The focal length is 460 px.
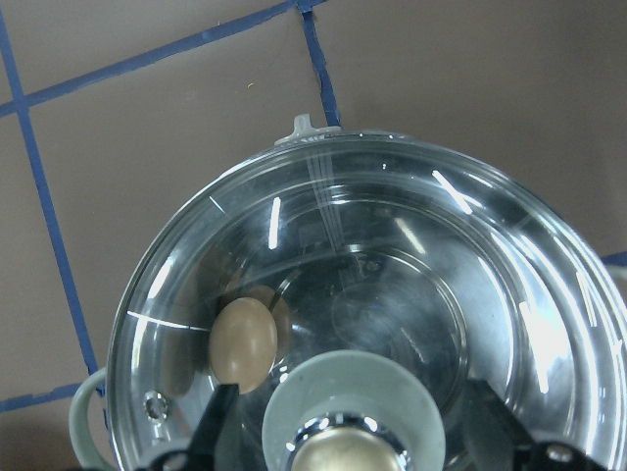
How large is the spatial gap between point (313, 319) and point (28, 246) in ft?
0.819

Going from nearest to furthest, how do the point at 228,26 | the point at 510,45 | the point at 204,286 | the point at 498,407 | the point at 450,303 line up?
1. the point at 498,407
2. the point at 204,286
3. the point at 450,303
4. the point at 510,45
5. the point at 228,26

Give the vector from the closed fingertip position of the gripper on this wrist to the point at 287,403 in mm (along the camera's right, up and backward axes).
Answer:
(-22, -7, -14)

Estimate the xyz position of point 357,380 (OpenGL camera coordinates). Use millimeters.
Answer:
(15, -54, -170)

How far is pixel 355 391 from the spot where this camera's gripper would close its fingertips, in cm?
0.7

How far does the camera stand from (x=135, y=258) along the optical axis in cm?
36.2

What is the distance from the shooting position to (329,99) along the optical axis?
0.335 metres

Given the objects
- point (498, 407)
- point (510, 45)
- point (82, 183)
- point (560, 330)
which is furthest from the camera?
point (82, 183)

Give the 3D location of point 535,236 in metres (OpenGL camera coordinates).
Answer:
(0.097, -0.001, -0.201)

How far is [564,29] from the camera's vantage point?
310 millimetres

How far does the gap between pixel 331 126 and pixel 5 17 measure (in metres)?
0.287

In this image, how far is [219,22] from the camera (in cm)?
34.5

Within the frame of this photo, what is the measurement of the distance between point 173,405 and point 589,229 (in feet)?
0.949

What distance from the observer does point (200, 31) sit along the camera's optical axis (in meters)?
0.347

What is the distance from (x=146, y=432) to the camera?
0.229 meters

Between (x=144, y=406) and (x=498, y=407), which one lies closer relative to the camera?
(x=498, y=407)

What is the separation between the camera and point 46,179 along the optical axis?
0.372 metres

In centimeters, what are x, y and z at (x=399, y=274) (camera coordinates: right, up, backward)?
(5.4, -2.5, -29.4)

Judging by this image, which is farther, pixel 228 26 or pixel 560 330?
pixel 228 26

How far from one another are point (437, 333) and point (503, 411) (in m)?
0.169

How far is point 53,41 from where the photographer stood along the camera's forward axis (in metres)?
0.366

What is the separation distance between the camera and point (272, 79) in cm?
34.1

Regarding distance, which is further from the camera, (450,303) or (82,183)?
(82,183)

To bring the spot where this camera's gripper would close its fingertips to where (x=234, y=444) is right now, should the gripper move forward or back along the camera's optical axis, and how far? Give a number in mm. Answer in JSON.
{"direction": "back", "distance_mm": 21}

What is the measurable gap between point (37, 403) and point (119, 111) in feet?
0.832

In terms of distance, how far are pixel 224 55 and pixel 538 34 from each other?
0.224 m

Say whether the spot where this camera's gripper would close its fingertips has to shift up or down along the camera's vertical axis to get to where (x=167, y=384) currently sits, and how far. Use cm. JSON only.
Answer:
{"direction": "down", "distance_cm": 2.1}
